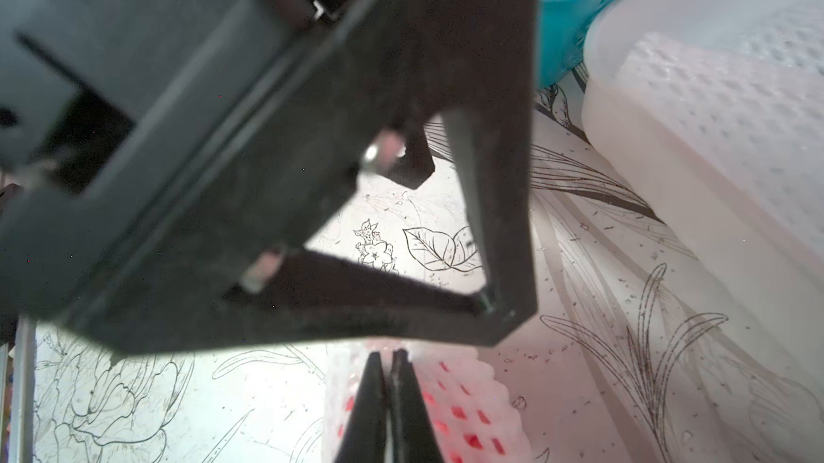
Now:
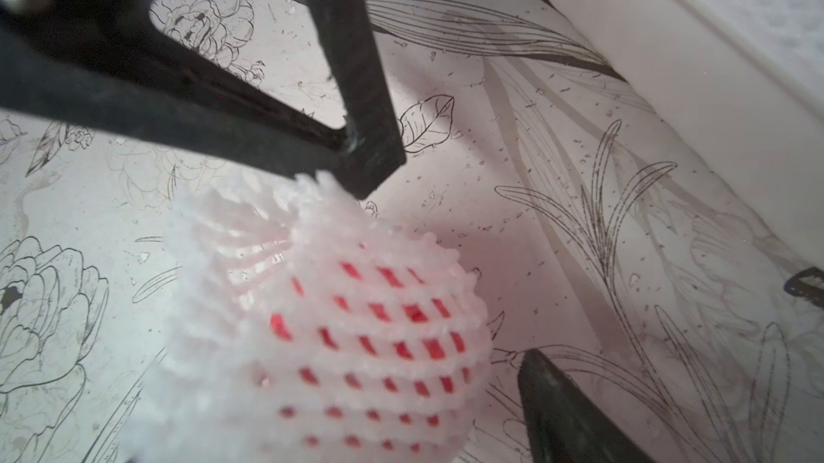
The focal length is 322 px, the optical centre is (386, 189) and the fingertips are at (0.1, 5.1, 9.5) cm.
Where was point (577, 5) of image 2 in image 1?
[619, 158]
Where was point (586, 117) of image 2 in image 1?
[630, 257]
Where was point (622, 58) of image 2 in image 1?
[664, 210]
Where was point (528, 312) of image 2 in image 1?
[574, 453]
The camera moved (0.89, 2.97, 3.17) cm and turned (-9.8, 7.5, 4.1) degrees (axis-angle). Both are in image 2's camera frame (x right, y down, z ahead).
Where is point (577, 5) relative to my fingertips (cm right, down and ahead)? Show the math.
Same point in image 1: (619, 158)
Lens distortion: small, but non-square pixels can throw off triangulation
Estimated depth ≈ 16.9 cm
Right of the camera ≈ 10.1 cm
Down from the camera ≈ -9.0 cm
From the fingertips = (right, down, depth) - fingertips = (10.1, -9.0, 16.9) - (0.1, 5.1, 9.5) = (10.0, -14.1, 7.4) cm
Between the fingers? no
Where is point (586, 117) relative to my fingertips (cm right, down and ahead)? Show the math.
Same point in image 1: (630, 257)
Lens distortion: small, but non-square pixels can throw off triangulation
Estimated depth ≈ 17.0 cm
Right of the camera ≈ 10.6 cm
Down from the camera ≈ -3.5 cm
From the fingertips = (right, down, depth) - fingertips = (10.6, -3.5, 17.0) - (0.1, 5.1, 9.5) = (10.5, -8.6, 7.5) cm
Between the fingers? no
